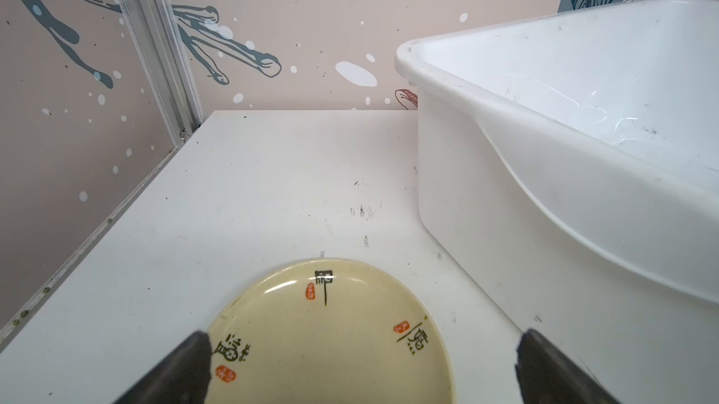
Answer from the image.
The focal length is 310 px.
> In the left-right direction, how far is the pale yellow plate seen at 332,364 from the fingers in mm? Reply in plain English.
The lateral shift required before the jaws line up with the pale yellow plate seen at 332,364 is 17 millimetres to the left.
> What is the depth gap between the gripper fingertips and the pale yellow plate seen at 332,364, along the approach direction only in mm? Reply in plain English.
Only counting the approach direction, the pale yellow plate seen at 332,364 is forward of the fingertip plane by 59 millimetres.
